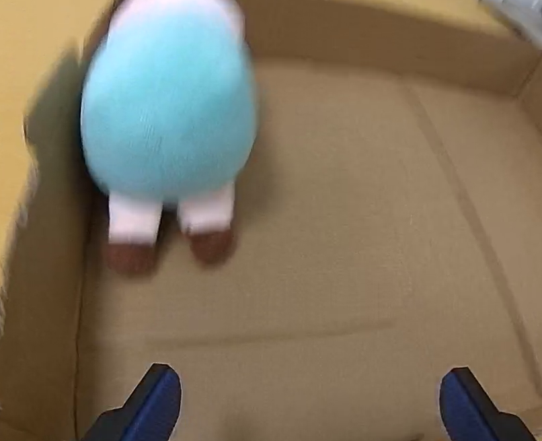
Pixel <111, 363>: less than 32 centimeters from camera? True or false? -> True.
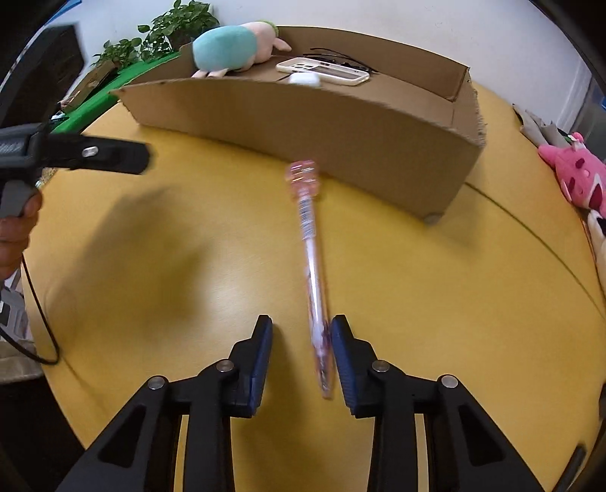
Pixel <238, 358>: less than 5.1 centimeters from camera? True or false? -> False.
